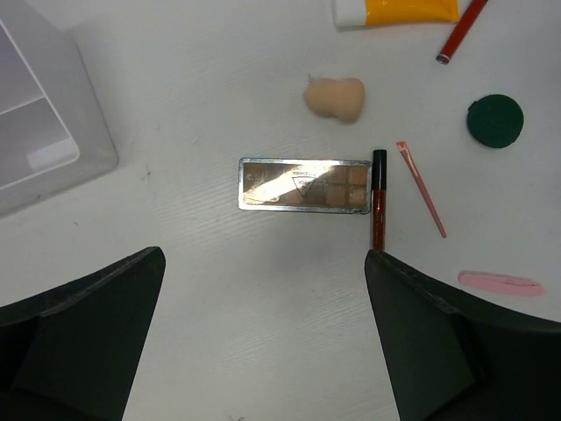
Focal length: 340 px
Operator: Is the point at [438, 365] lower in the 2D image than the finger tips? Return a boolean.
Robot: True.
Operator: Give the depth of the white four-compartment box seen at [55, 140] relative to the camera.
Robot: 0.340m.
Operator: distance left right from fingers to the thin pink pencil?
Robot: Right: 0.126m.
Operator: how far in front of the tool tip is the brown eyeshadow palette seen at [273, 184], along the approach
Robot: 0.157m.
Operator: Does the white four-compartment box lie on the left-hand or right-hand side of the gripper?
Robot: Left.
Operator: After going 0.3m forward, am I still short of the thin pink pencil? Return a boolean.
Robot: False
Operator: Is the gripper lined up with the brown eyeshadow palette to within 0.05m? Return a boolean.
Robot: False
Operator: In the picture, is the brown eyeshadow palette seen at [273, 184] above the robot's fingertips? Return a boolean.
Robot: True.
